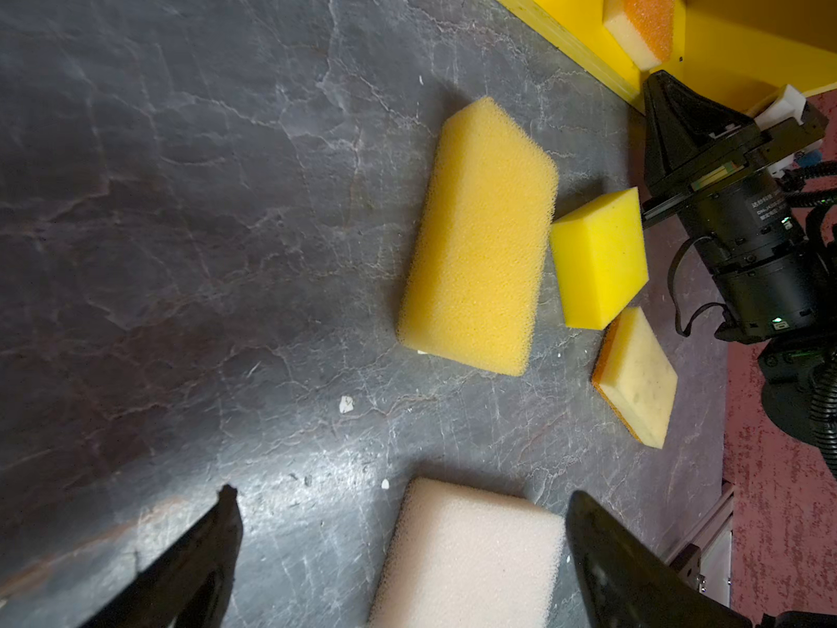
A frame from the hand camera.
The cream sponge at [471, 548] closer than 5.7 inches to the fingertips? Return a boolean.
true
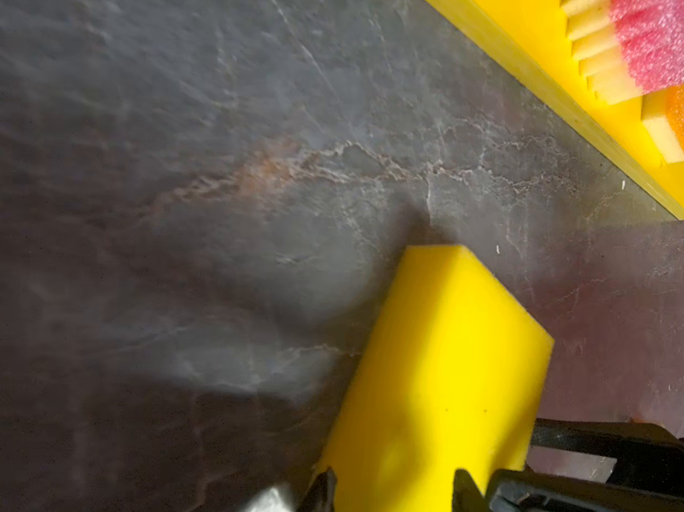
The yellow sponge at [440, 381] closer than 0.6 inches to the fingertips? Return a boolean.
false
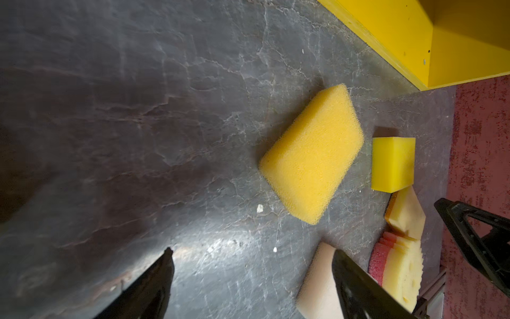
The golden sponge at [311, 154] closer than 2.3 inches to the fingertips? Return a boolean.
false
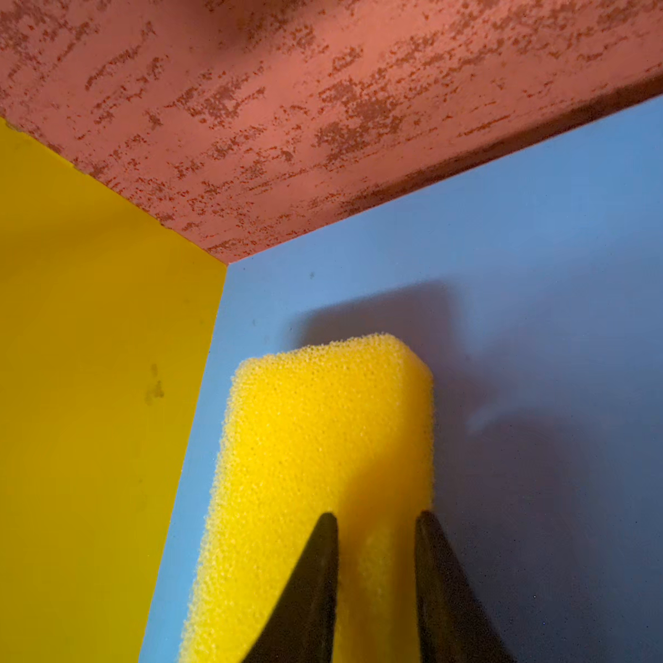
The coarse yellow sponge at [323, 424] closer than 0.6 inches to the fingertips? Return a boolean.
false
